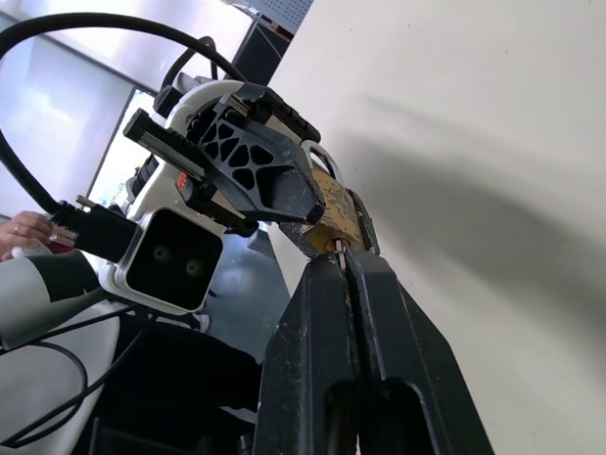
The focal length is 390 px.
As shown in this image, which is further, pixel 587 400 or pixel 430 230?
pixel 430 230

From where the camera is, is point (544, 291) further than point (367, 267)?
Yes

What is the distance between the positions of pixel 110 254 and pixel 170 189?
0.039 meters

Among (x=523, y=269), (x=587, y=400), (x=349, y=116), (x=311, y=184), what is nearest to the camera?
(x=311, y=184)

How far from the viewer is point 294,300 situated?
0.073 metres

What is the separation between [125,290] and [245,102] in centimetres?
9.6

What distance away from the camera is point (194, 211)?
0.180 meters

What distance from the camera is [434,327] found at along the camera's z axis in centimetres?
6.7

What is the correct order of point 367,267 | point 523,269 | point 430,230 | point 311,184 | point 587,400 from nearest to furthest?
1. point 367,267
2. point 311,184
3. point 587,400
4. point 523,269
5. point 430,230

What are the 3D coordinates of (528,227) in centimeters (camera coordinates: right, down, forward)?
(10.7, 0.0, 18.0)

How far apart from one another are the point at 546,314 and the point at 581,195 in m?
0.054

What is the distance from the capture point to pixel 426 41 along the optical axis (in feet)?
0.993

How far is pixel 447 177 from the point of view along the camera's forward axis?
0.234m

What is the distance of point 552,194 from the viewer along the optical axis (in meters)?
0.175

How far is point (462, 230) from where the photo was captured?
0.211 meters

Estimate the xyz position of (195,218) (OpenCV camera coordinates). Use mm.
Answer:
(-50, -4, 181)

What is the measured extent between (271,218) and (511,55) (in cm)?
19.9

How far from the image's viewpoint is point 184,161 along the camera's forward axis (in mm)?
149

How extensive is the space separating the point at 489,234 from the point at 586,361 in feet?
0.237

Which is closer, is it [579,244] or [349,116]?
[579,244]

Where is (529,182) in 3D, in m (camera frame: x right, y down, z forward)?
(0.112, -0.022, 0.187)

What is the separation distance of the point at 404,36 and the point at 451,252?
8.65 inches

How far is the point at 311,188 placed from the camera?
0.101 meters
